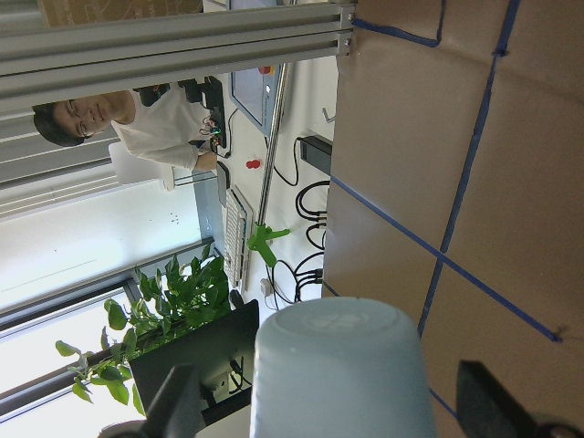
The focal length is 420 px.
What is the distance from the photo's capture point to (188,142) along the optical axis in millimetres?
1608

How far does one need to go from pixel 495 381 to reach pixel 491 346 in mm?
447

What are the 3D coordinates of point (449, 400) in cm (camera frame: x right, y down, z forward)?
(22.7, 27.4, 62.8)

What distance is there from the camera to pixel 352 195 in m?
0.671

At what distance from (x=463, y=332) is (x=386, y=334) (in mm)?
486

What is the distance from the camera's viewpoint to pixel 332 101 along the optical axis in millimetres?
749

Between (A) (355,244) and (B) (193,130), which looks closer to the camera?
(A) (355,244)

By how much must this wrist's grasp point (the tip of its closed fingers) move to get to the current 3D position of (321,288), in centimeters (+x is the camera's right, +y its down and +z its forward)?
(3.9, 8.8, 70.2)

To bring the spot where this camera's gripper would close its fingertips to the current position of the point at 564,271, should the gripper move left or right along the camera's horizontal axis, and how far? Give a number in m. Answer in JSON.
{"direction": "right", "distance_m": 0.251}

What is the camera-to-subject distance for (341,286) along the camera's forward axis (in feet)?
2.604

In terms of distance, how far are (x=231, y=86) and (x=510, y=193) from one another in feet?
2.503

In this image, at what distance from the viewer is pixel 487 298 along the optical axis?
505mm

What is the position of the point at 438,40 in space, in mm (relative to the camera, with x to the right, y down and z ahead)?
(151, -188, 450)

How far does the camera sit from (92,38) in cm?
39.3

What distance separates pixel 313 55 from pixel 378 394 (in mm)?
484

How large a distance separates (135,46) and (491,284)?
0.465 m

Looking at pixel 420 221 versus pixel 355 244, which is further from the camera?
pixel 355 244

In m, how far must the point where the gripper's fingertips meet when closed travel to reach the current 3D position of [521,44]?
0.362

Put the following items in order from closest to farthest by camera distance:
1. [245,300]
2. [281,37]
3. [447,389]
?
[281,37], [447,389], [245,300]

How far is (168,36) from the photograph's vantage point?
432 millimetres

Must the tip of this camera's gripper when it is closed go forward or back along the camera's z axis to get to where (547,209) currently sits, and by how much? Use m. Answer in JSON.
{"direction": "forward", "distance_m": 0.248}

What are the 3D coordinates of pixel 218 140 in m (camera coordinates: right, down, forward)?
(-0.233, -0.227, 1.252)

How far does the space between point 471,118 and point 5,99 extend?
0.452 metres

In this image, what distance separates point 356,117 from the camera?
603 millimetres

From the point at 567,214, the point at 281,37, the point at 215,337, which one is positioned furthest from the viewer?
the point at 215,337

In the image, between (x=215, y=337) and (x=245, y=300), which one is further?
(x=245, y=300)

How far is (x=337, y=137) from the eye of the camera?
25.83 inches
